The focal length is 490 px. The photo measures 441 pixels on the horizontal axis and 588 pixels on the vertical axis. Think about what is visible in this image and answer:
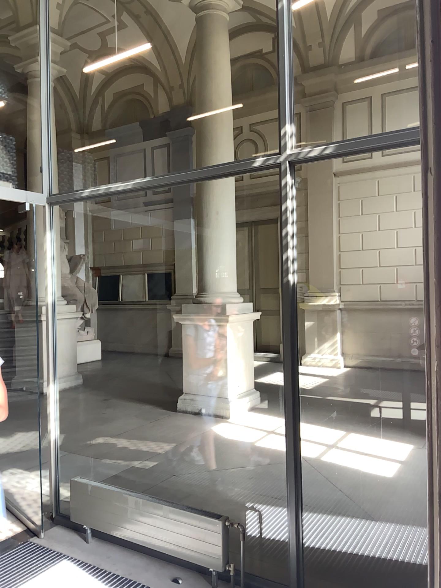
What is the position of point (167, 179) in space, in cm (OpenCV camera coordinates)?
(-31, -66, 297)

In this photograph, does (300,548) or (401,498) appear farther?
(401,498)

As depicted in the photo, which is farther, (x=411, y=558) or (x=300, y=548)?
(x=411, y=558)

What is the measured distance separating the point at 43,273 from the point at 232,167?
1701 mm

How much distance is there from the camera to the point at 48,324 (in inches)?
140

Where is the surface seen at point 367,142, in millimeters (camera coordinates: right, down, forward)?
(713, -699, 2363)

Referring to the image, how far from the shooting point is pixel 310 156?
2529 millimetres

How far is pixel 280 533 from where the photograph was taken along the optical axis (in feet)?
10.8

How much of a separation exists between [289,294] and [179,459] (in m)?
2.83

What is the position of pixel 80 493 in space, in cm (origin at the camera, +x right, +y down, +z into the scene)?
(-93, 137, 326)

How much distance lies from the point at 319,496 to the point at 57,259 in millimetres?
2671

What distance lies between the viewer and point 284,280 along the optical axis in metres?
2.50

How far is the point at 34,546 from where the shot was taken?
318cm

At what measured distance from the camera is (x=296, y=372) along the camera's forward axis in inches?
100

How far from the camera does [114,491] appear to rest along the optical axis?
10.1 ft

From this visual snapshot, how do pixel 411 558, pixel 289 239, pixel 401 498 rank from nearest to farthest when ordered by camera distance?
pixel 289 239 < pixel 411 558 < pixel 401 498

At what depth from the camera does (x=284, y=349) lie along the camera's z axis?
2504 mm

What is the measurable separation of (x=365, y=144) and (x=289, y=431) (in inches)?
59.0

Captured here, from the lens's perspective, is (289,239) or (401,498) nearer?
(289,239)

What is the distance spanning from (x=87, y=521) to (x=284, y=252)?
2.25 meters

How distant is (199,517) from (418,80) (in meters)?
2.41

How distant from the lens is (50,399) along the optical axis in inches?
140

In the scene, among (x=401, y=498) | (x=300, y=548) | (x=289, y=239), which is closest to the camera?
(x=289, y=239)
